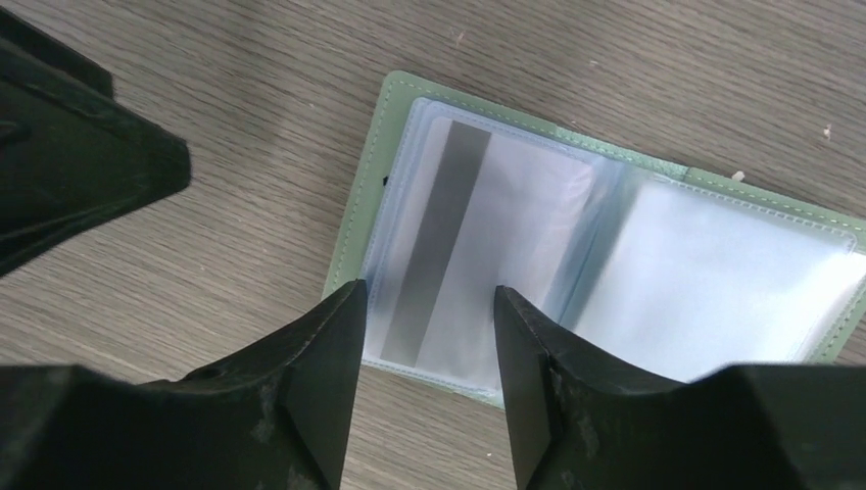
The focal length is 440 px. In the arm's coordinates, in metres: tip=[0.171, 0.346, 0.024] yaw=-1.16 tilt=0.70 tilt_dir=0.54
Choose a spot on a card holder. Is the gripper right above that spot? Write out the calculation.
Card holder: at (702, 281)
Where the gripper would land: (427, 294)
Offset right in the image ≈ 0.090 m
Offset up in the image ≈ 0.007 m
Image right, in the arm's axes = (cos(yaw), sin(yaw)) = (cos(-1.16), sin(-1.16)) = (0.399, -0.917)
Image up, in the arm's axes = (-sin(yaw), cos(yaw)) = (0.917, 0.399)
Move = offset right × image right + offset up × image up = 0.090 × (0.399, -0.917) + 0.007 × (0.917, 0.399) = (0.042, -0.080) m
Goal = tip + move = (0.171, 0.346) + (0.042, -0.080) = (0.213, 0.266) m
Length of the move = √(0.042² + (-0.080)²) = 0.090 m
Lined up (within 0.02 m)? 0.090 ≥ 0.02, so no
